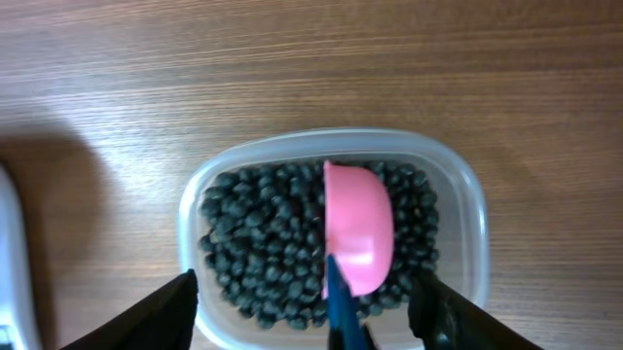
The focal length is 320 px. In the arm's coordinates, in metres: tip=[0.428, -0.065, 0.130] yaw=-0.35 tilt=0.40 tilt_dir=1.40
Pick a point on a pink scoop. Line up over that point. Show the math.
Pink scoop: at (360, 219)
Going straight down, the gripper lands at: (319, 230)
Offset right in the picture ≈ 0.021 m
Offset up in the picture ≈ 0.010 m
Picture right, in the arm's axes = (cos(yaw), sin(yaw)) = (cos(-0.35), sin(-0.35)) = (0.939, -0.343)
Picture up, in the arm's axes = (-sin(yaw), cos(yaw)) = (0.343, 0.939)
Move = offset right × picture right + offset up × picture up = 0.021 × (0.939, -0.343) + 0.010 × (0.343, 0.939) = (0.023, 0.002) m
New position = tip + move = (0.428, -0.065) + (0.023, 0.002) = (0.451, -0.063) m
Length of the move = √(0.023² + 0.002²) = 0.023 m
Lined up before moving (within 0.02 m)? 0.023 ≥ 0.02, so no
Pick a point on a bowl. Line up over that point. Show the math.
Bowl: at (353, 144)
Going straight down, the gripper lands at: (319, 230)
Offset right in the picture ≈ 0.018 m
Offset up in the picture ≈ 0.048 m
Picture right, in the arm's axes = (cos(yaw), sin(yaw)) = (cos(-0.35), sin(-0.35)) = (0.939, -0.343)
Picture up, in the arm's axes = (-sin(yaw), cos(yaw)) = (0.343, 0.939)
Move = offset right × picture right + offset up × picture up = 0.018 × (0.939, -0.343) + 0.048 × (0.343, 0.939) = (0.033, 0.039) m
New position = tip + move = (0.428, -0.065) + (0.033, 0.039) = (0.461, -0.026) m
Length of the move = √(0.033² + 0.039²) = 0.051 m
Lined up before moving (within 0.02 m)? 0.051 ≥ 0.02, so no
